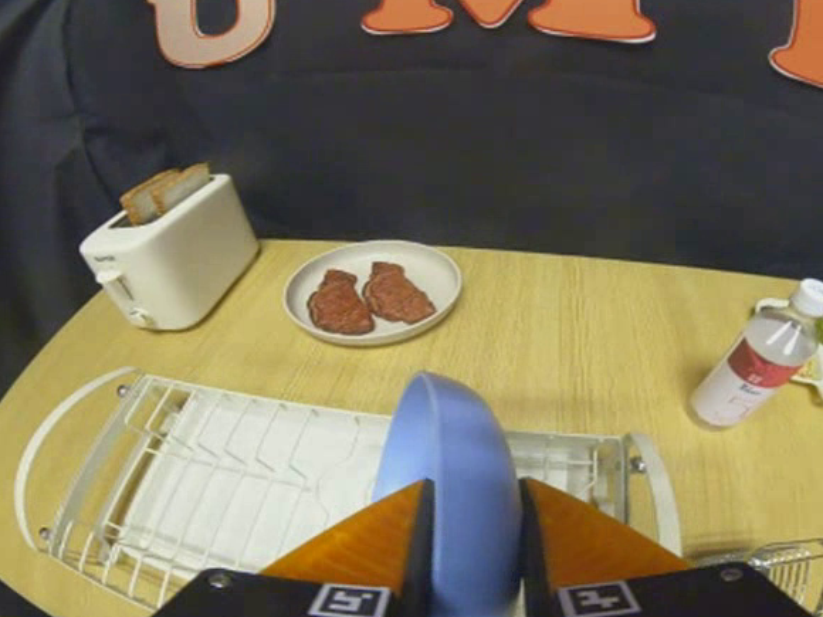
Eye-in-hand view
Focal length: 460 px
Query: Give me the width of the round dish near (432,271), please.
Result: ~7.6 inches.
